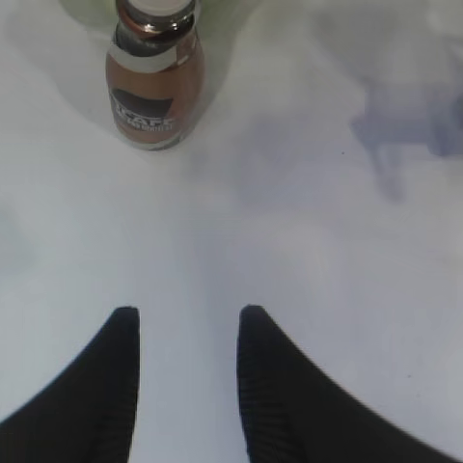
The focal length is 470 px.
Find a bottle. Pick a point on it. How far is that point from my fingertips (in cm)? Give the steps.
Where the fingertips would meet: pixel (189, 340), depth ≈ 12.0 cm
Bottle: pixel (154, 57), depth ≈ 22.9 cm
Forward = object depth - fingertip depth = 22.9 - 12.0 = 10.9 cm
Right of the fingertips ≈ -1.5 cm
Down from the fingertips ≈ -10.8 cm
Straight-line distance = sqrt(forward^2 + right^2 + down^2) = sqrt(10.9^2 + (-1.5)^2 + (-10.8)^2) = 15.4 cm
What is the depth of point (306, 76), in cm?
36.3
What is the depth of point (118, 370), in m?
0.09
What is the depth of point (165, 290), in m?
0.33
